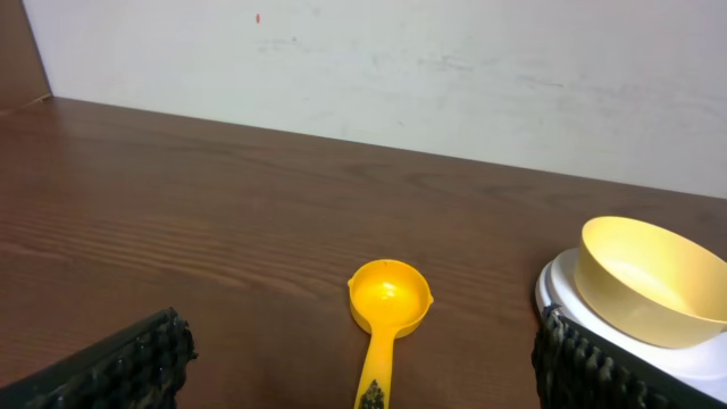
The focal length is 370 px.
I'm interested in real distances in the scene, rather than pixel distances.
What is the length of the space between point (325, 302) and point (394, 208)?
0.174m

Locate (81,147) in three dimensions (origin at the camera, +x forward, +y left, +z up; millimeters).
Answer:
(476, 373, 76)

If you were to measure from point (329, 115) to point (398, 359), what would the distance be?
41.8 cm

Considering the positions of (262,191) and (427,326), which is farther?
(262,191)

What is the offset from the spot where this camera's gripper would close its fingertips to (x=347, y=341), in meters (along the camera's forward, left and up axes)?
(0.186, 0.015, -0.070)

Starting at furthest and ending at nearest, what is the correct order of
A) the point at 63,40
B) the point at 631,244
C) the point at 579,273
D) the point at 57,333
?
the point at 63,40, the point at 631,244, the point at 579,273, the point at 57,333

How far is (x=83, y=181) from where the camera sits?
413 millimetres

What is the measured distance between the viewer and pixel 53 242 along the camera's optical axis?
327mm

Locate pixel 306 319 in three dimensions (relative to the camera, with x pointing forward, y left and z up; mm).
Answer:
(294, 49, -91)

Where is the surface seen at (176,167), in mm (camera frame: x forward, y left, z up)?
(467, 243, 48)

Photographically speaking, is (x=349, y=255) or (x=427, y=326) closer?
(x=427, y=326)

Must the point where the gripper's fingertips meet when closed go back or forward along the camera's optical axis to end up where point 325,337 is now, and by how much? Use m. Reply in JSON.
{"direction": "forward", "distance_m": 0.187}

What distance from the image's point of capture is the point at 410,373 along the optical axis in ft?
0.874

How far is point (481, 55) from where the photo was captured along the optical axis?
53.1cm

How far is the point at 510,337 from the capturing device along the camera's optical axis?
305mm

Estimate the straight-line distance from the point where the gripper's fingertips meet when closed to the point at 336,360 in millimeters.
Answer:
190

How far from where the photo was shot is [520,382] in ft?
0.889

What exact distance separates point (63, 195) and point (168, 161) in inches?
4.71

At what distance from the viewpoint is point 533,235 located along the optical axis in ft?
1.448

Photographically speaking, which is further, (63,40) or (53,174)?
(63,40)

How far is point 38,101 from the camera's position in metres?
0.577

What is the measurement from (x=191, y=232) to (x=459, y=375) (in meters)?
0.278

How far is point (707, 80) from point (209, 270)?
0.711 meters

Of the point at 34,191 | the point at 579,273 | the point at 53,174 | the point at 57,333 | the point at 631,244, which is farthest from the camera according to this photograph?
the point at 53,174

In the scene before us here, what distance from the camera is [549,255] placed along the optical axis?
16.21 inches

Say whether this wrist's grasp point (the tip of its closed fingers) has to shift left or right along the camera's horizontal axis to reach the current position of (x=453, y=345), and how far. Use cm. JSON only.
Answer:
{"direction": "right", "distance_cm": 6.9}

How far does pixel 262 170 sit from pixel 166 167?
0.388 feet
